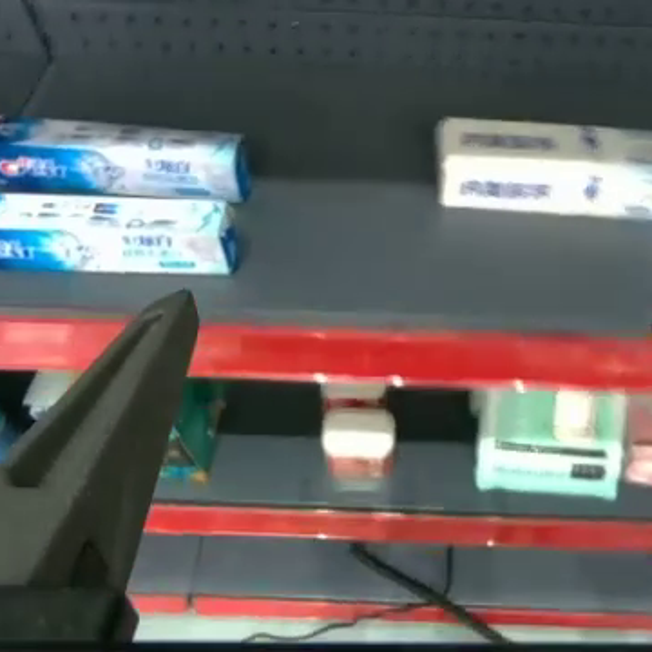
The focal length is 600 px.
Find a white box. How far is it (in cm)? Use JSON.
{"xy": [517, 165], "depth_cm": 42.0}
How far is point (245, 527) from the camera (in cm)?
73.9
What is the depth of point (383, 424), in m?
0.695
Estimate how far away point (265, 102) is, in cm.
51.3
